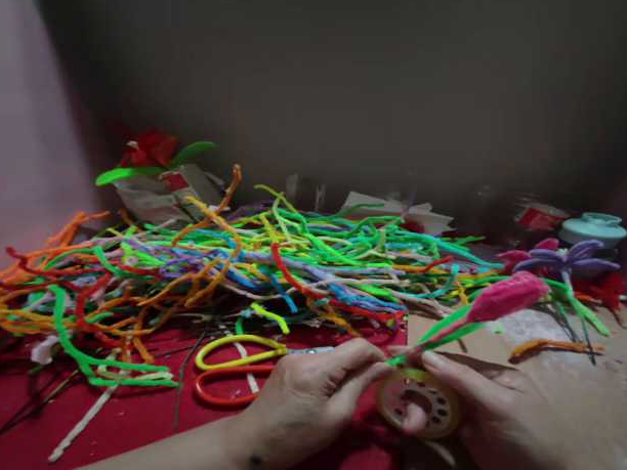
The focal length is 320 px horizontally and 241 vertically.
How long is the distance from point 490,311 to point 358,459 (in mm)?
171

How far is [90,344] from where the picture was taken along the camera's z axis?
319 millimetres

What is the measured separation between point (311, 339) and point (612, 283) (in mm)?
380

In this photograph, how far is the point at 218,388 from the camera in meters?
0.271

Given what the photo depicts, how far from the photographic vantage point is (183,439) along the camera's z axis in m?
0.179

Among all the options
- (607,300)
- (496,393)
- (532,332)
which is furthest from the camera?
(607,300)

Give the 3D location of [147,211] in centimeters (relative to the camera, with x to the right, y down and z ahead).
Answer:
(-26.0, -4.7, 54.6)

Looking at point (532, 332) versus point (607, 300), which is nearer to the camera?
point (532, 332)

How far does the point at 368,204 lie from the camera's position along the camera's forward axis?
492mm

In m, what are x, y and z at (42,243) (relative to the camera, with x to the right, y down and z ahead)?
(-0.364, 0.019, 0.468)

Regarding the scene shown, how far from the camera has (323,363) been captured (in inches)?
7.35

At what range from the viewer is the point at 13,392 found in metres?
0.280

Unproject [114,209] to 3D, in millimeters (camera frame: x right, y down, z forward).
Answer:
(-318, -52, 561)

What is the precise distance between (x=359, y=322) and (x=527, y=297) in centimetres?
19.9

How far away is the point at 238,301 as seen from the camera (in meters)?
0.377

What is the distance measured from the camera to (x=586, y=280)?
377 mm

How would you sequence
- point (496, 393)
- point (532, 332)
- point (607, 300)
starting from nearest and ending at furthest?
point (496, 393), point (532, 332), point (607, 300)

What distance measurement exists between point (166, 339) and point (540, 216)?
495 mm

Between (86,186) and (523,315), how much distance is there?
634 mm

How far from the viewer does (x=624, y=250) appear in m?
0.379

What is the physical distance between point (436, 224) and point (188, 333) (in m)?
0.411
